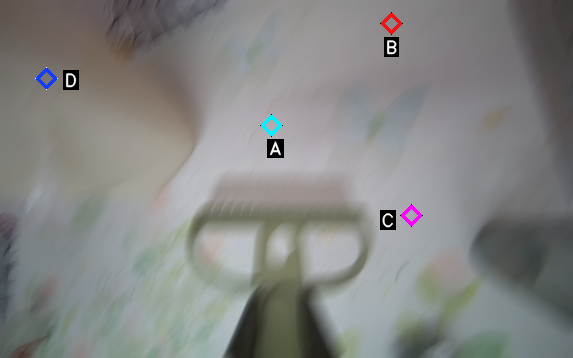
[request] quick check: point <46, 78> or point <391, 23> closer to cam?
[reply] point <46, 78>
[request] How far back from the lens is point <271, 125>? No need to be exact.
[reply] 326 mm
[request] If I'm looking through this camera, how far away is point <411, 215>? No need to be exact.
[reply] 252 mm
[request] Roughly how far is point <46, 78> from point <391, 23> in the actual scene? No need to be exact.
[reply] 396 mm
